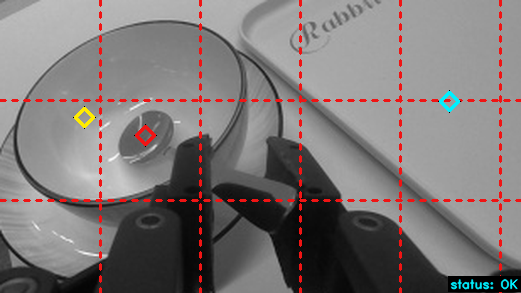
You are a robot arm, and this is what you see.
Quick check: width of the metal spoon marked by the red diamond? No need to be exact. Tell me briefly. I'd estimate 0.04 metres.
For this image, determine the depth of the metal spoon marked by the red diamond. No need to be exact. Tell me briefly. 0.21 metres.
